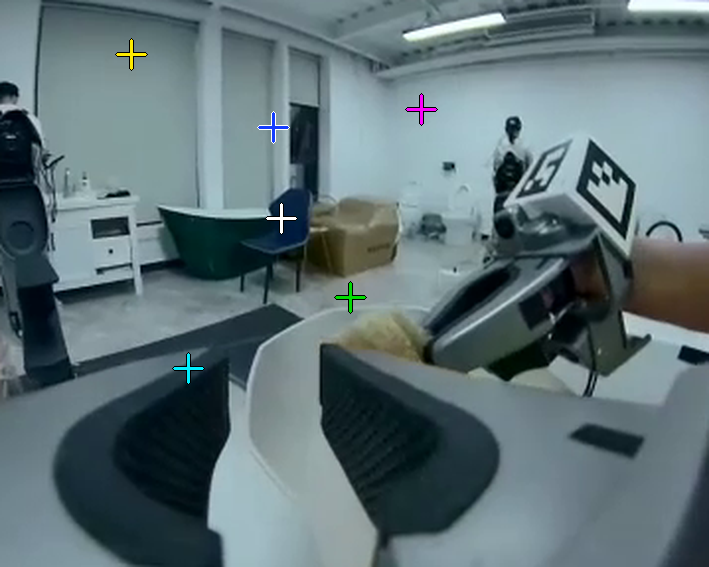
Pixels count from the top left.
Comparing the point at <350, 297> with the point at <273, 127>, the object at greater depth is the point at <273, 127>.
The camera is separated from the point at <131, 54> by 1.66 metres.
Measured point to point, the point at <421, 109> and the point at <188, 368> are 5.03 metres apart.
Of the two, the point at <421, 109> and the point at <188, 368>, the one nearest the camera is the point at <188, 368>.
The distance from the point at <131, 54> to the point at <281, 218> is 2.16 metres.
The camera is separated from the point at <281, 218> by 2.35 metres.
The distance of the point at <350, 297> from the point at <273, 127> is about 2.26 metres.
